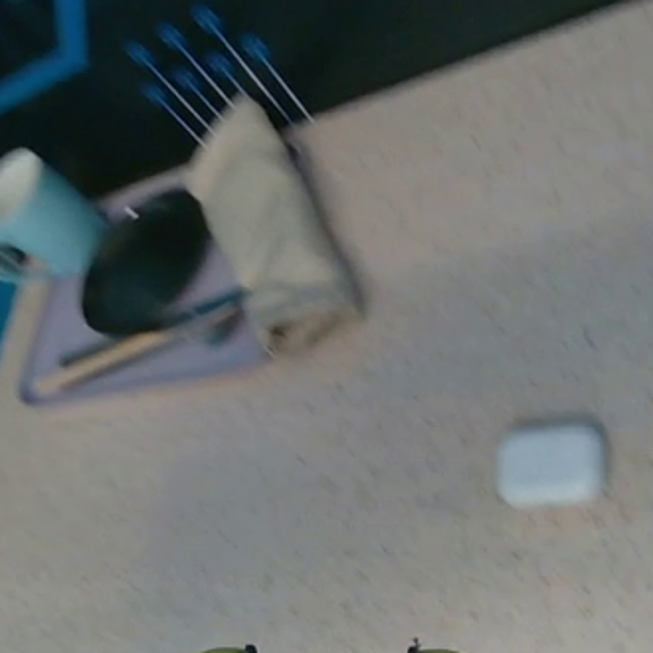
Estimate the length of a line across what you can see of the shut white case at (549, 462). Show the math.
Actual size ≈ 5.9 cm
Edge pixels: (496, 465), (607, 459)
Apparent size = √((607 - 496)² + (465 - 459)²) = 111 px
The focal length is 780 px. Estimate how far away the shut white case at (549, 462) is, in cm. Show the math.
Depth = focal length · actual size / apparent size = 780 · 5.9 / 111 = 41.5 cm
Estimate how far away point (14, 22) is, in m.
0.63
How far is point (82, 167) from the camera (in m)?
0.78
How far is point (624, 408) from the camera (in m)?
0.43
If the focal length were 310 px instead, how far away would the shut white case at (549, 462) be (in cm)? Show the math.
Depth = focal length · actual size / apparent size = 310 · 5.9 / 111 = 16.5 cm
